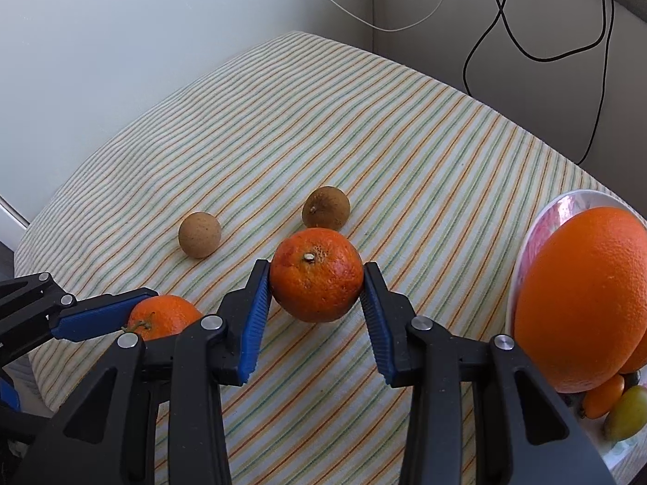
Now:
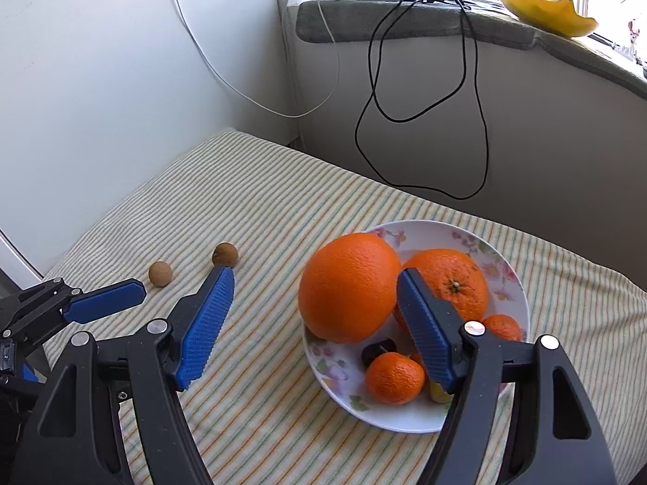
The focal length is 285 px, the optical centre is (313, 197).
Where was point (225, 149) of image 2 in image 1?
[300, 53]
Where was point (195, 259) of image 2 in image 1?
[263, 211]
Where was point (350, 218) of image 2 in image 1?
[508, 170]
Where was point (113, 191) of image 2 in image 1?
[132, 101]
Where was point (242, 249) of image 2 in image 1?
[352, 199]
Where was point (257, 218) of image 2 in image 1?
[371, 149]
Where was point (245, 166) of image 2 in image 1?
[336, 74]
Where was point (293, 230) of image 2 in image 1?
[435, 176]
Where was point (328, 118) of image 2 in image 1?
[419, 43]
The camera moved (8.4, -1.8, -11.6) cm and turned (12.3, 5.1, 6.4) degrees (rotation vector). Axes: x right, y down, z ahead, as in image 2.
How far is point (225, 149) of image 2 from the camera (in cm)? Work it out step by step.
In image 1: (300, 53)
Lens distortion: too large to triangulate
Depth by eye: about 43.3 cm
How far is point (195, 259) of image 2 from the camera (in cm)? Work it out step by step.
In image 1: (263, 211)
Lens distortion: too large to triangulate
Depth by eye: about 28.3 cm
